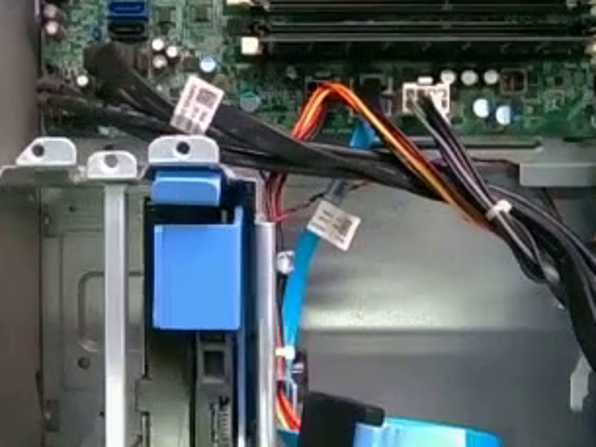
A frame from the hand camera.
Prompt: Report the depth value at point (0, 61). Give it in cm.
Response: Around 26.8 centimetres.

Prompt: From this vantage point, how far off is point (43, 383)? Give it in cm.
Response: Around 33.8 centimetres.

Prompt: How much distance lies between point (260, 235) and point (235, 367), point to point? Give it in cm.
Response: Around 3.5 centimetres.

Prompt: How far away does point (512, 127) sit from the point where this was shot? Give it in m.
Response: Around 0.333 metres.

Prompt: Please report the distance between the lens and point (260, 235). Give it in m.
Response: Around 0.201 metres.

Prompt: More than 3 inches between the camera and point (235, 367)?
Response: Yes.

